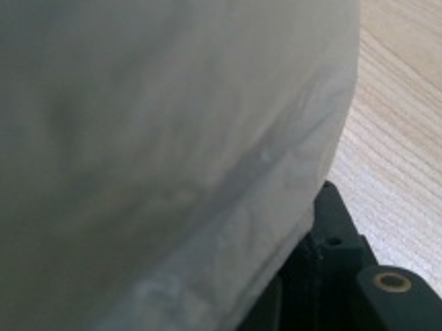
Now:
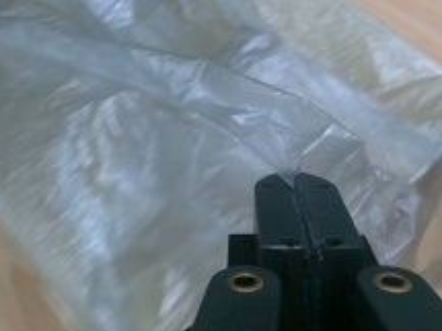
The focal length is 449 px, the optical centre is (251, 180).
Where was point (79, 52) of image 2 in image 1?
out of view
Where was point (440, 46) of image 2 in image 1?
out of view
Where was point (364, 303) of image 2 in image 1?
on the gripper
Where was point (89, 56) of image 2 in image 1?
out of view
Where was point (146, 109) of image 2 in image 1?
out of view
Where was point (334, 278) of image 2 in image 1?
on the gripper
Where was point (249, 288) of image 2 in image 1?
on the gripper
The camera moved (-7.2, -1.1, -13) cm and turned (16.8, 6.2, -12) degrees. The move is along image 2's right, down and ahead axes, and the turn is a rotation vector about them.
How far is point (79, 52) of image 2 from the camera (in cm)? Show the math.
Same point in image 1: out of view, so can't triangulate
Estimated depth ≈ 16.9 cm
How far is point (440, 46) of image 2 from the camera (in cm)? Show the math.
Same point in image 1: out of view, so can't triangulate
Estimated depth ≈ 40.7 cm
